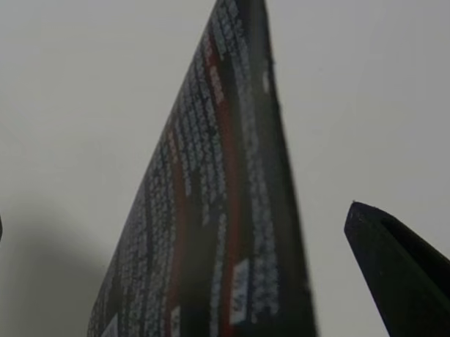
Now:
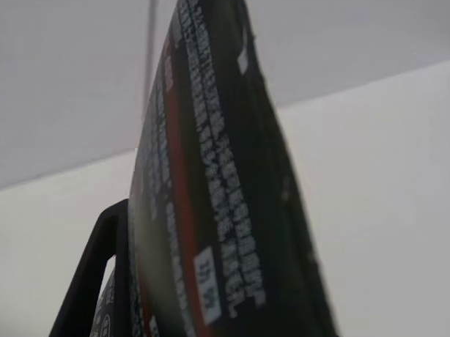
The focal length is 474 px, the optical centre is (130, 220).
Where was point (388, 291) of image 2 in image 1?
[356, 139]
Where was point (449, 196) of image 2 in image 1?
[438, 34]
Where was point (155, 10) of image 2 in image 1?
out of view
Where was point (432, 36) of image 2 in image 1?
out of view
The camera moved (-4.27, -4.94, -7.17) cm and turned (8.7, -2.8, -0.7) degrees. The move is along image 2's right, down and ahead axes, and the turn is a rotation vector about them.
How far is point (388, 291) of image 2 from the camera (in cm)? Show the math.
Match in image 1: (356, 139)
Lens distortion: small
With the camera's turn undone = (356, 139) rotated by (-8.7, 2.8, 0.7) degrees = (382, 214)
Parallax in y = 214 - 291 = -77 px
Pixels from centre = 214 - 220 = -6 px
Depth = (focal length * move down - pixels from centre * move ahead) / parallax = (474 * (-4.94) - (-6) * (-7.17)) / (-77) = (-2341.56 - 43.02) / (-77) = -2384.58 / (-77) = 31.0 cm
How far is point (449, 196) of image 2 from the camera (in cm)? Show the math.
Match in image 1: (438, 34)
Lens distortion: too large to triangulate
Depth: about 36.5 cm
